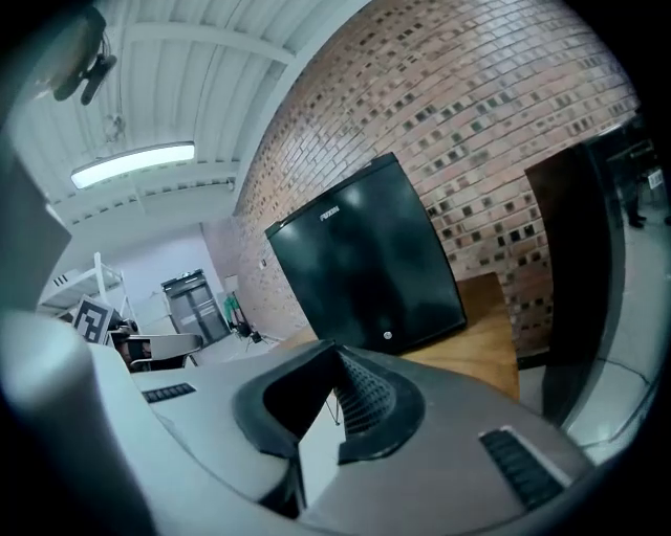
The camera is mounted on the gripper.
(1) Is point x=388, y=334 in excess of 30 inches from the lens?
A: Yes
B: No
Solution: B
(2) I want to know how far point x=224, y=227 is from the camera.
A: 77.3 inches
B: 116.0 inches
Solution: B
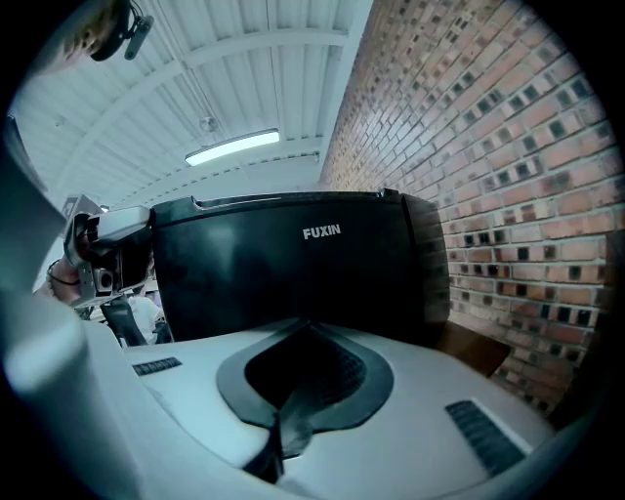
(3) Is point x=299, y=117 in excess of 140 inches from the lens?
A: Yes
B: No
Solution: B
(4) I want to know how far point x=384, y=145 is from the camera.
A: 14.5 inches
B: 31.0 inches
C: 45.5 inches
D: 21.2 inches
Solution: B
